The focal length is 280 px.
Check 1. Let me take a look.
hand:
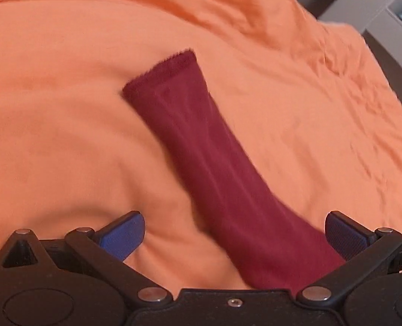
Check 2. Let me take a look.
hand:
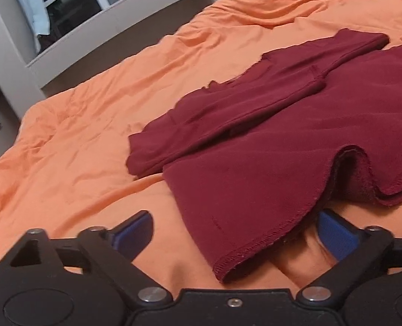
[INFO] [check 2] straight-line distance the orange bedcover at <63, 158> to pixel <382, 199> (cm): 76.8
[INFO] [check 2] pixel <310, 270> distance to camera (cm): 12.7
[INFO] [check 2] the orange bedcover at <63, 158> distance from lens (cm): 72.2
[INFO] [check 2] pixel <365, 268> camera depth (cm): 6.6
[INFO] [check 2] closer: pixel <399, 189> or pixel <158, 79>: pixel <399, 189>
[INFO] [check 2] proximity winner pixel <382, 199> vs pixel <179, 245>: pixel <382, 199>
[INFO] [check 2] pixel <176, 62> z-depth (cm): 91.3
